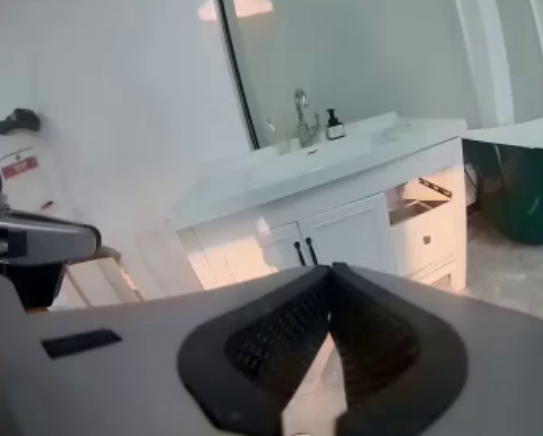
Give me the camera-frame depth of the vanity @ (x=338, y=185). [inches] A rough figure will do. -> 27 in
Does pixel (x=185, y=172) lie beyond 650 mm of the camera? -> Yes
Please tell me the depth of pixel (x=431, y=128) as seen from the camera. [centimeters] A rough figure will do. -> 64 cm
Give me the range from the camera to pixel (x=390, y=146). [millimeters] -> 621 mm
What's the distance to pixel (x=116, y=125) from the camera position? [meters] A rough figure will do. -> 1.02 m
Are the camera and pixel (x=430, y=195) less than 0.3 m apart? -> No
